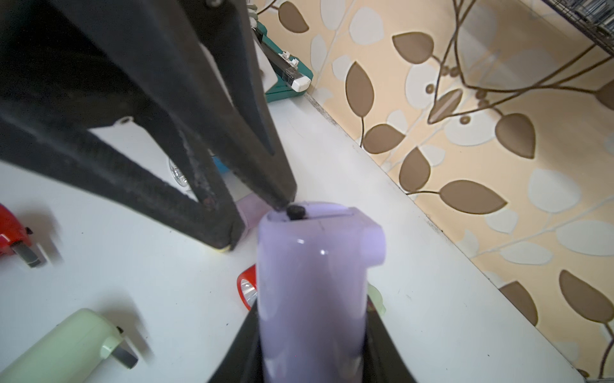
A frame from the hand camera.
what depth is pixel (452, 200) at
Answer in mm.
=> Close to 479 millimeters.
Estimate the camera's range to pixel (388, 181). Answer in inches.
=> It's roughly 19.8 inches from the lens.
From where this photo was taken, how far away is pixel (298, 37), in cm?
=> It's roughly 55.8 centimeters from the lens.
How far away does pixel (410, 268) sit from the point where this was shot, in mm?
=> 369 millimeters or so.
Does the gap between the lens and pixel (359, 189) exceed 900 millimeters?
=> No.
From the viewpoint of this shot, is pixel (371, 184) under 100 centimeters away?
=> Yes.
